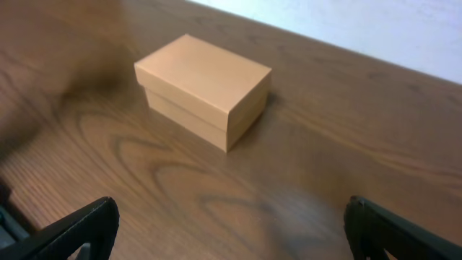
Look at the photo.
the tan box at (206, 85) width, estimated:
22 cm
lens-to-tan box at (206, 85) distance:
36 cm
